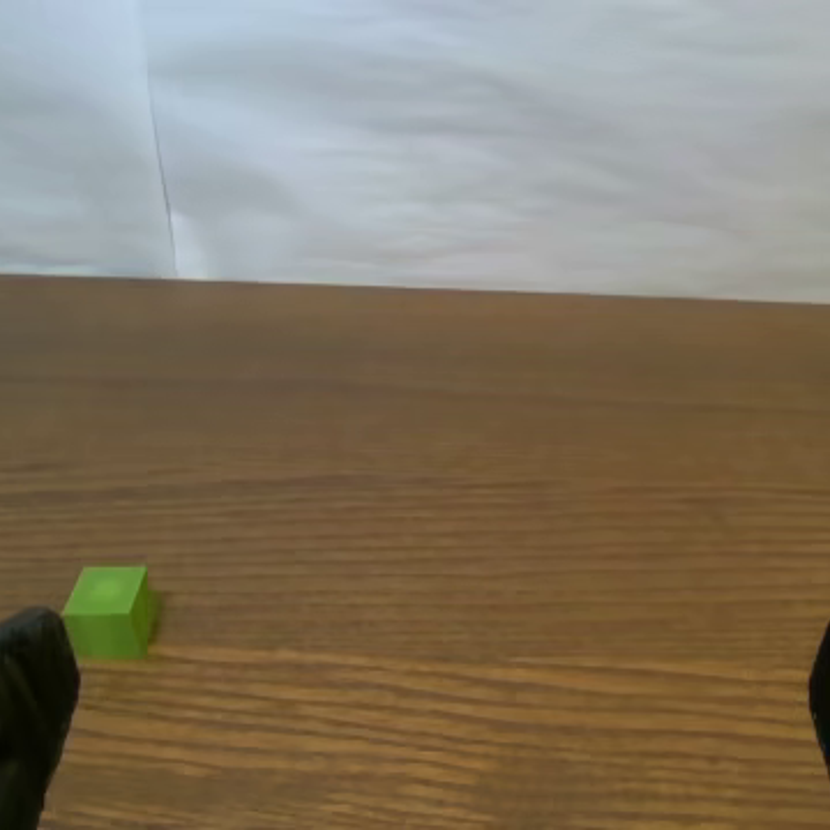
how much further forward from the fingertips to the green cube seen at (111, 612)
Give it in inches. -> 5.9 in.
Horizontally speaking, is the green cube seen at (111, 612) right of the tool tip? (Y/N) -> N.
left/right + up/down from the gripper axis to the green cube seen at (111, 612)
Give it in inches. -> 5.2 in left / 5.2 in down.
